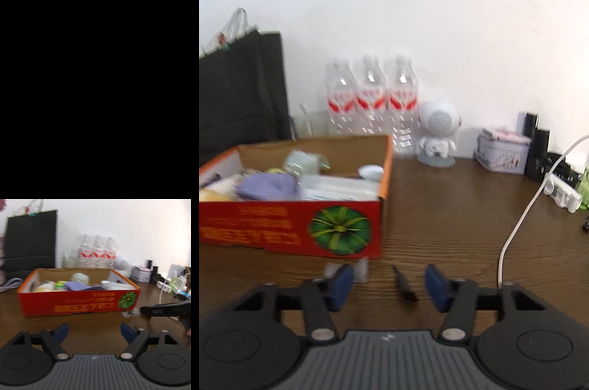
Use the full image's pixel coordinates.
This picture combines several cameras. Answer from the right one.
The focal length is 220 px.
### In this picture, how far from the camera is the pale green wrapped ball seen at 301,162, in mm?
I'd say 324 mm.

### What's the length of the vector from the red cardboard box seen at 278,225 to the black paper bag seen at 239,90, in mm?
approx 360 mm

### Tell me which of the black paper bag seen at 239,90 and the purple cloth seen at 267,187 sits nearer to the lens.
The purple cloth is closest.

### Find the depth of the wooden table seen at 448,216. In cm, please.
Depth: 29.1 cm.

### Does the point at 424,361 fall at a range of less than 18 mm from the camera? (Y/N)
N

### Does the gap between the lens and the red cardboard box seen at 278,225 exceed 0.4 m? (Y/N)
N

